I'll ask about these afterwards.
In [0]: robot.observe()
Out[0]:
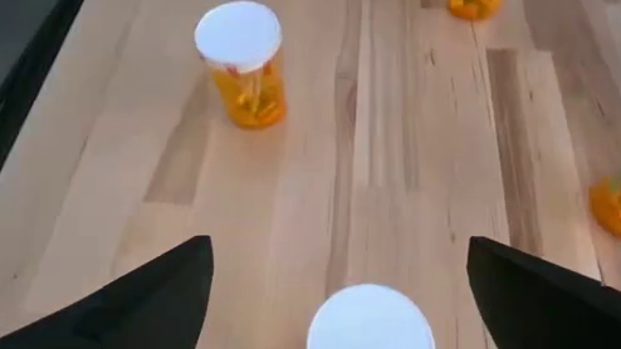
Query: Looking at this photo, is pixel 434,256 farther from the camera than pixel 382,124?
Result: no
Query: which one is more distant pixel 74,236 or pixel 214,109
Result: pixel 214,109
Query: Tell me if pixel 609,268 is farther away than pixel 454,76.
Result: no
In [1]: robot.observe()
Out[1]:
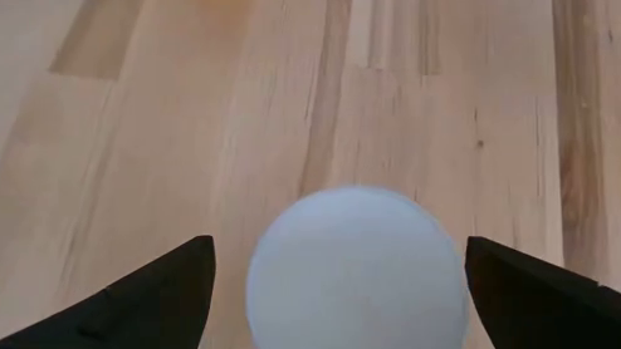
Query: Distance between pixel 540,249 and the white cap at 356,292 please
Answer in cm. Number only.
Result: 10.1
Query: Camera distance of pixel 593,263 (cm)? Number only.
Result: 14.6
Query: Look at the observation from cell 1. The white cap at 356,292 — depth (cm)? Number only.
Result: 8.1
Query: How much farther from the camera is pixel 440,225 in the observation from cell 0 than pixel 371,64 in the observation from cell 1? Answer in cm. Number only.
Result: 5.6
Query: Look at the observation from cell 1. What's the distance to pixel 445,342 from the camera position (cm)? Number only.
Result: 7.8
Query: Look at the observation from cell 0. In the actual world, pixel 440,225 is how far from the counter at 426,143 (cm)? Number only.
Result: 5.4
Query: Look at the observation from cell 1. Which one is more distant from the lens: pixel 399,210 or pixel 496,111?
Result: pixel 496,111
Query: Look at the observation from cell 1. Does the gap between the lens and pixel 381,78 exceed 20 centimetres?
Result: no
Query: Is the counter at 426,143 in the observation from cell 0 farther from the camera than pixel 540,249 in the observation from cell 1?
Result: yes
